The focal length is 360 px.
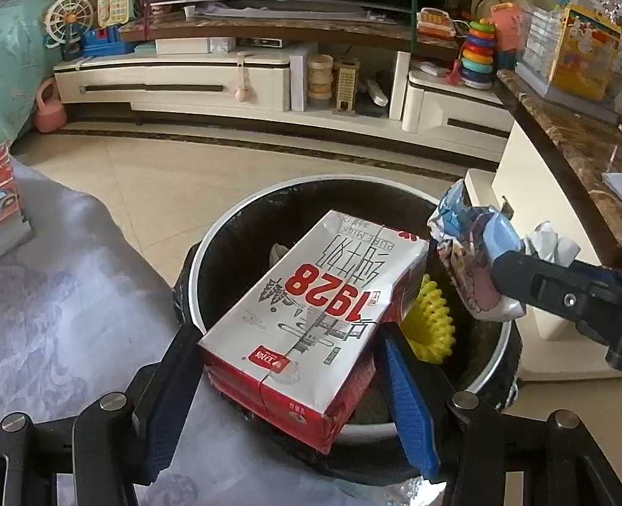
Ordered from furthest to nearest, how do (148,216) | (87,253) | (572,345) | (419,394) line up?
(148,216), (572,345), (87,253), (419,394)

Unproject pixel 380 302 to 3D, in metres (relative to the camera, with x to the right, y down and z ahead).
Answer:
(0.022, 0.016, 0.114)

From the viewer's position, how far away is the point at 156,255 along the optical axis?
35.03 inches

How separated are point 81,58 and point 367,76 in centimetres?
126.4

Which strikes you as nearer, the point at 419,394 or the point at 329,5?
the point at 419,394

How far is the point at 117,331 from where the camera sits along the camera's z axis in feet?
0.63

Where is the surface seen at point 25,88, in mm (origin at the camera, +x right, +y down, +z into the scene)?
(-1240, -712, 1097)

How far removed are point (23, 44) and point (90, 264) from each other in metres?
1.63

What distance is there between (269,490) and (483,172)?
43.28 inches

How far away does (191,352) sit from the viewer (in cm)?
10.0

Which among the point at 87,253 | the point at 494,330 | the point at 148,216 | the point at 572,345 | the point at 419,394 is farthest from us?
the point at 148,216

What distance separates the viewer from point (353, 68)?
3.701 feet

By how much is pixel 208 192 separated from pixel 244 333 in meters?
1.03

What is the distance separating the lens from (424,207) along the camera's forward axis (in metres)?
0.27

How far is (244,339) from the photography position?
10.6cm

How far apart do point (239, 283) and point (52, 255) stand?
0.511 feet

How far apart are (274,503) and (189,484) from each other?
0.136ft

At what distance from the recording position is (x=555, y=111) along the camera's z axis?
23.94 inches

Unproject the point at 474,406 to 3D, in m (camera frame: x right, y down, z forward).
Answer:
(0.039, 0.036, 0.074)

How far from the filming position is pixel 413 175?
1169 mm

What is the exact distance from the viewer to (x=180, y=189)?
1085 millimetres

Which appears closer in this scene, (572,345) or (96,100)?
(572,345)

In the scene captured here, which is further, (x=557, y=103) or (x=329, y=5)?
(x=329, y=5)
